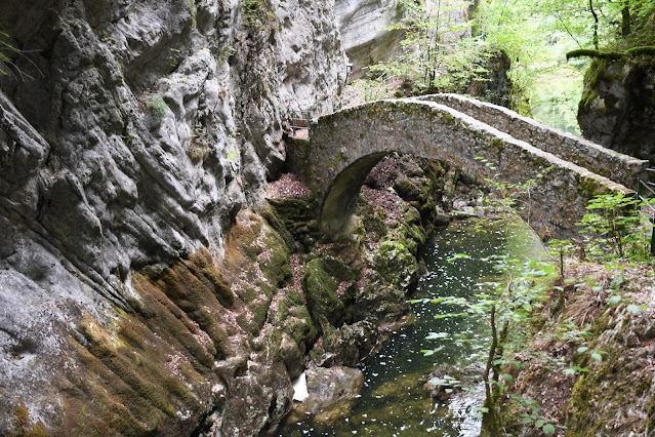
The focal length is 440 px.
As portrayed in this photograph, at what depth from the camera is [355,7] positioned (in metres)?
21.5

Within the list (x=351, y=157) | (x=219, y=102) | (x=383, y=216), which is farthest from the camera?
(x=383, y=216)

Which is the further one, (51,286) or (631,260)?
(51,286)

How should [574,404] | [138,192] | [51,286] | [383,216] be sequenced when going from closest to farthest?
[574,404]
[51,286]
[138,192]
[383,216]

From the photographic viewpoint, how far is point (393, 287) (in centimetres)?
1290

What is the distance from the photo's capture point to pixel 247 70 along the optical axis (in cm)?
1227

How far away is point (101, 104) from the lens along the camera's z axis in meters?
7.15

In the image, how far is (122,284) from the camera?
7371 mm

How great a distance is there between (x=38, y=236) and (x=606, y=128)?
12.2 metres

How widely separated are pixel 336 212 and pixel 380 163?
3959mm

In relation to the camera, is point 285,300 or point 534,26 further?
point 534,26

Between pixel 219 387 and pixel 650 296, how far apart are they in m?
6.97

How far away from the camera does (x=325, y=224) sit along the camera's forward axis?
13.7 metres

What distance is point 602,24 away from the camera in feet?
41.2

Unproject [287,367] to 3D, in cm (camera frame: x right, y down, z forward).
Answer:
(-87, 326, 969)

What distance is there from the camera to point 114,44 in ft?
25.2

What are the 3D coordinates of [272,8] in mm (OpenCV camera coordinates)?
(-1746, -6614, 13984)

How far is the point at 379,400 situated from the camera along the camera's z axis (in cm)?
940

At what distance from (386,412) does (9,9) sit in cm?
917

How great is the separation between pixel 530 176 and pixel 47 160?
7.57 metres

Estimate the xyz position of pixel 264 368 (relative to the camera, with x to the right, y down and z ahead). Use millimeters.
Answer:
(-1272, 3055, 9016)

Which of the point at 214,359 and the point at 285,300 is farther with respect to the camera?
the point at 285,300

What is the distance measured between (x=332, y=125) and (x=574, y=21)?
8.71 meters
